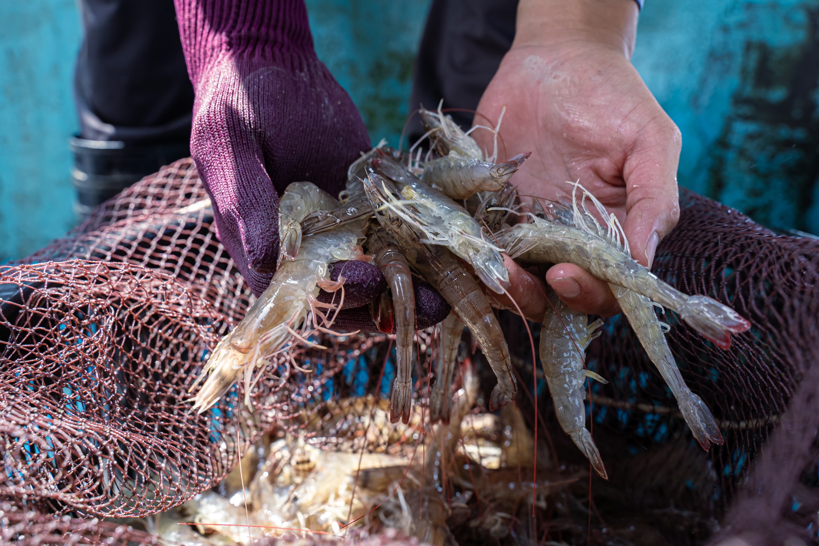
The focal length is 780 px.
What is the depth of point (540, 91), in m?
0.491
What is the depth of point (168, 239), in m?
0.492
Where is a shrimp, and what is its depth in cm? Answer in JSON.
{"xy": [650, 331], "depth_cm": 34.7}
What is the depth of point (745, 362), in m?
0.372
